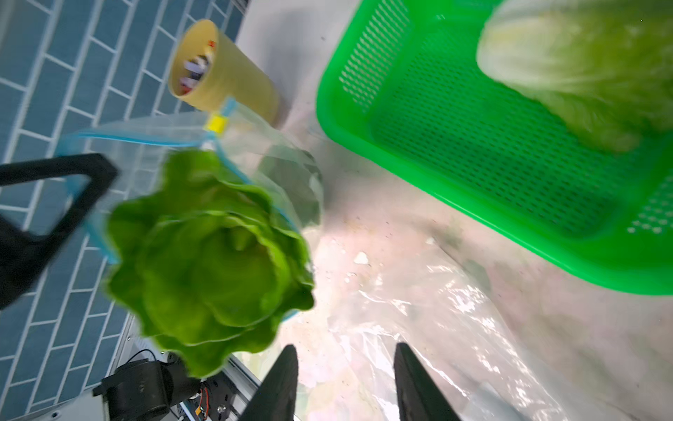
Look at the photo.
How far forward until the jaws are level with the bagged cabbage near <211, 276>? 0.060 m
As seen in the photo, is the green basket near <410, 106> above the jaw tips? yep
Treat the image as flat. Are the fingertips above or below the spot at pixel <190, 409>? above
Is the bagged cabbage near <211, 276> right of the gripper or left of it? left
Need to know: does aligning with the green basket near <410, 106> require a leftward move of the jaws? nope
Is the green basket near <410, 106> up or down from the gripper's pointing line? up
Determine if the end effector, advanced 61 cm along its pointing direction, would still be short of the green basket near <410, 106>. nope
